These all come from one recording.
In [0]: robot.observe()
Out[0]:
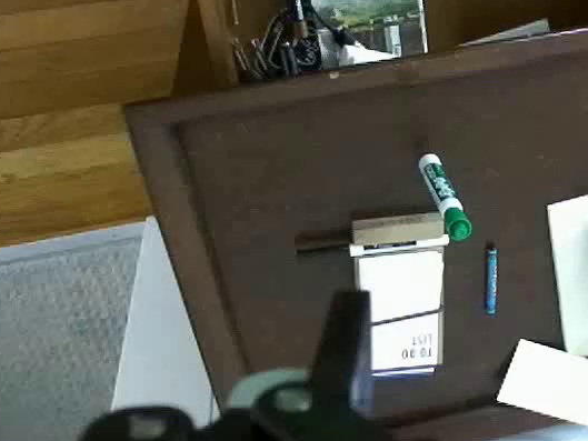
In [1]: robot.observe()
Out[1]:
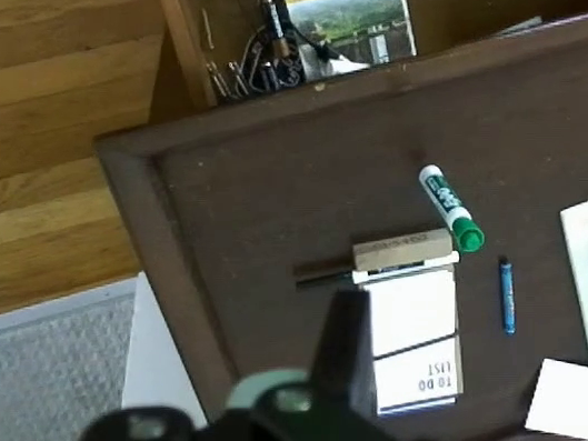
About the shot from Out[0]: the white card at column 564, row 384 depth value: 81.7 centimeters.
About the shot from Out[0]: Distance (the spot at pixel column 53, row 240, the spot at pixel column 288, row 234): 87.0 centimeters.
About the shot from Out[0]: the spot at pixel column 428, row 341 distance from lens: 76.3 centimeters.
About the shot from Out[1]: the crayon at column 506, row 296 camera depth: 70.0 centimeters.
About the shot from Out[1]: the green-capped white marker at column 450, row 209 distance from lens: 57.7 centimeters.
